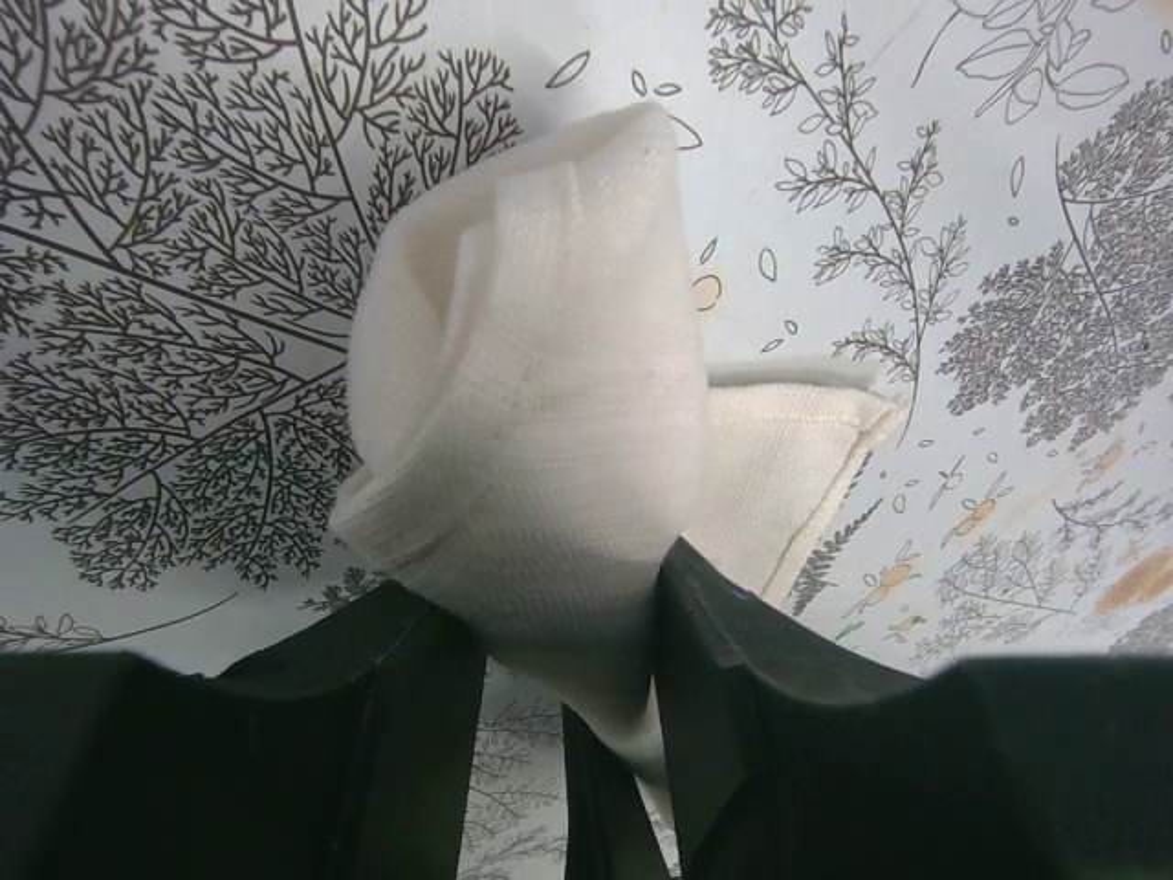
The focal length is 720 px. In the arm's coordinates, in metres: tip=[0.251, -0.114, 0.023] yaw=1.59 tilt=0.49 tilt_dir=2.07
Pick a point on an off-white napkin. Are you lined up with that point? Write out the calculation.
Off-white napkin: at (543, 429)
Spot straight below the gripper: (549, 508)
Offset right in the image ≈ -0.015 m
Offset up in the image ≈ 0.048 m
Image right, in the arm's axes = (cos(yaw), sin(yaw)) = (cos(1.59), sin(1.59)) = (-0.019, 1.000)
Image up, in the arm's axes = (-sin(yaw), cos(yaw)) = (-1.000, -0.019)
Move = offset right * image right + offset up * image up = -0.015 * (-0.019, 1.000) + 0.048 * (-1.000, -0.019) = (-0.048, -0.016) m
Goal = tip + move = (0.251, -0.114) + (-0.048, -0.016) = (0.203, -0.130) m
Length of the move = sqrt((-0.048)^2 + (-0.016)^2) = 0.051 m
Lined up (within 0.02 m)? 0.051 >= 0.02, so no
